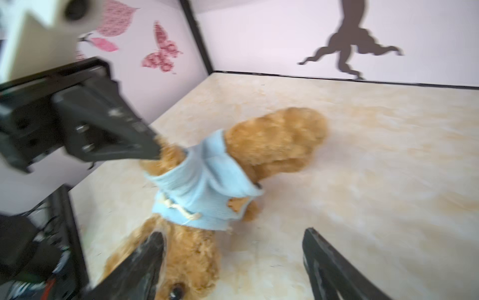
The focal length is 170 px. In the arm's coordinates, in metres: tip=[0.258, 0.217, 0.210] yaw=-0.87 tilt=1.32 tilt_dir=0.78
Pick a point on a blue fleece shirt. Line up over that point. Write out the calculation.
Blue fleece shirt: at (208, 179)
Spot straight below the gripper: (277, 298)
Error right in the image ≈ -0.038 m
Error up in the image ≈ 0.076 m
Image right, in the arm's axes = (cos(yaw), sin(yaw)) = (cos(-0.87), sin(-0.87)) = (0.645, -0.764)
Image up, in the arm's axes = (-sin(yaw), cos(yaw)) = (0.764, 0.645)
Move = error right × image right + error up × image up = -0.038 × (0.645, -0.764) + 0.076 × (0.764, 0.645) = (0.034, 0.078) m
New position = tip + move = (0.258, 0.217) + (0.034, 0.078) = (0.292, 0.295) m
Length of the move = √(0.034² + 0.078²) = 0.085 m
Lined up already (within 0.02 m)? 0.085 ≥ 0.02, so no
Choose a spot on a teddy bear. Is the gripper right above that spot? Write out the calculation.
Teddy bear: at (270, 145)
Spot straight below the gripper: (277, 298)
Error right in the image ≈ 0.034 m, ignoring height (the point only appears left of the landing spot because of the viewpoint)
Error up in the image ≈ 0.112 m
Image right, in the arm's axes = (cos(yaw), sin(yaw)) = (cos(-0.87), sin(-0.87)) = (0.645, -0.764)
Image up, in the arm's axes = (-sin(yaw), cos(yaw)) = (0.764, 0.645)
Move = error right × image right + error up × image up = 0.034 × (0.645, -0.764) + 0.112 × (0.764, 0.645) = (0.107, 0.046) m
New position = tip + move = (0.258, 0.217) + (0.107, 0.046) = (0.365, 0.263) m
Length of the move = √(0.107² + 0.046²) = 0.116 m
Lined up (within 0.02 m)? 0.116 ≥ 0.02, so no
